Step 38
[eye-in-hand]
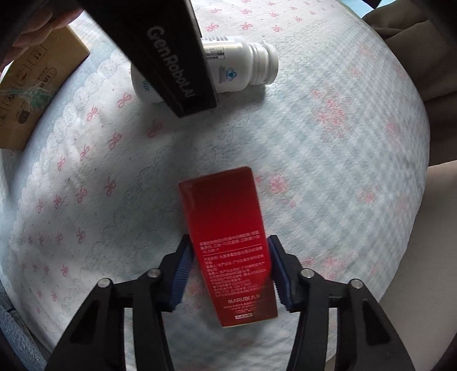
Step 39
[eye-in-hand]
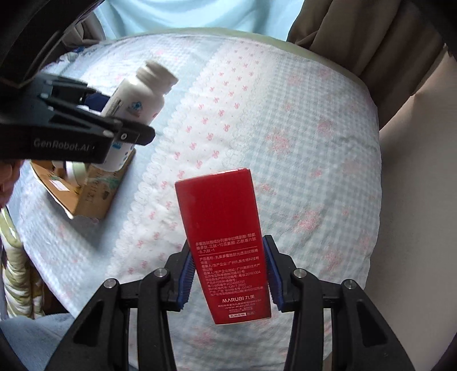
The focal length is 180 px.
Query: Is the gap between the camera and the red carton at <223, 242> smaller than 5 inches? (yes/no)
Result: Yes
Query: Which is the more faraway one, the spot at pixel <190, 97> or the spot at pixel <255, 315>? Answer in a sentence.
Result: In terms of distance to the camera, between the spot at pixel <190, 97> and the spot at pixel <255, 315> the larger belongs to the spot at pixel <190, 97>.
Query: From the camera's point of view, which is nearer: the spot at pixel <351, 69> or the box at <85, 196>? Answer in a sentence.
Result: The nearer to the camera, of the spot at pixel <351, 69> and the box at <85, 196>, is the box at <85, 196>.
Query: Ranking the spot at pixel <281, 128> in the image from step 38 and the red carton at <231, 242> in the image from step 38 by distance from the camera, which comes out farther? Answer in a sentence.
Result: Ranking the spot at pixel <281, 128> in the image from step 38 and the red carton at <231, 242> in the image from step 38 by depth, the farther comes out as the spot at pixel <281, 128> in the image from step 38.
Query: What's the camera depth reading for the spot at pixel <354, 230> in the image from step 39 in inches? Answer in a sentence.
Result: The distance between the lens and the spot at pixel <354, 230> in the image from step 39 is 10.8 inches.
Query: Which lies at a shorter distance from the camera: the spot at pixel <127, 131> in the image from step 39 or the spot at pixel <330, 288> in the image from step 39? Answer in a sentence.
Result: Looking at the spot at pixel <127, 131> in the image from step 39 and the spot at pixel <330, 288> in the image from step 39, what sits nearer the lens is the spot at pixel <330, 288> in the image from step 39.
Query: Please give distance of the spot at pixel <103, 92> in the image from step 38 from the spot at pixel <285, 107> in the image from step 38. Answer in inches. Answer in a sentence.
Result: The estimated distance from the spot at pixel <285, 107> in the image from step 38 to the spot at pixel <103, 92> in the image from step 38 is 6.7 inches.
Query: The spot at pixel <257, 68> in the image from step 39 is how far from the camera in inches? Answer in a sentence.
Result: The scene depth at the spot at pixel <257, 68> in the image from step 39 is 14.0 inches.
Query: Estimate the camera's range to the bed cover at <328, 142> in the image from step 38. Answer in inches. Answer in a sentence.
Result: Along the camera's viewing axis, the bed cover at <328, 142> in the image from step 38 is 5.2 inches out.
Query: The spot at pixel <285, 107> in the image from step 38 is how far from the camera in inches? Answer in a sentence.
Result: From where the picture was taken, the spot at pixel <285, 107> in the image from step 38 is about 5.1 inches away.
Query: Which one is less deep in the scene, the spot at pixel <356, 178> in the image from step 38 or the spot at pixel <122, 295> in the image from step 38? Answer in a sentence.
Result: Of the spot at pixel <356, 178> in the image from step 38 and the spot at pixel <122, 295> in the image from step 38, the camera is closer to the spot at pixel <122, 295> in the image from step 38.
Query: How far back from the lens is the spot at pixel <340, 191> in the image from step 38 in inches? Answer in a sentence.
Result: The scene depth at the spot at pixel <340, 191> in the image from step 38 is 5.3 inches.
